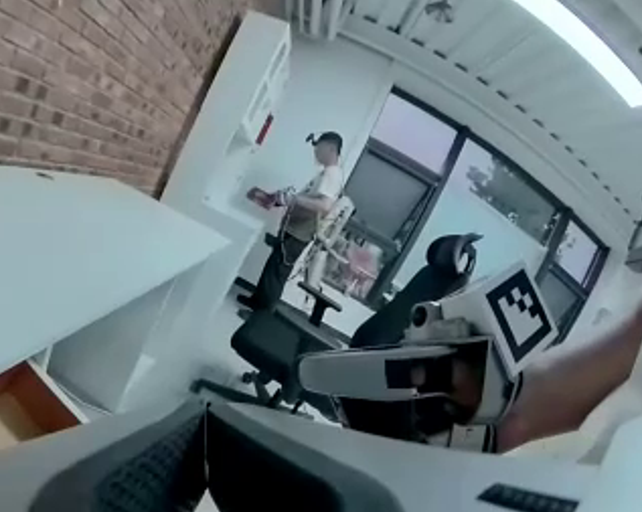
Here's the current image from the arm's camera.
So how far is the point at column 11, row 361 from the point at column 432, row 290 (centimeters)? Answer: 118 cm
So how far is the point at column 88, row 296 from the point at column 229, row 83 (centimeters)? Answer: 164 cm
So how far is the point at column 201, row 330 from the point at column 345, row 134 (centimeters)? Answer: 226 cm
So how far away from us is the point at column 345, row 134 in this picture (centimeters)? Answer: 299 cm
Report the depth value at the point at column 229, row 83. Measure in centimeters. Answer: 157 cm
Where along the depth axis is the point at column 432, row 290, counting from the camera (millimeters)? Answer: 1153 mm
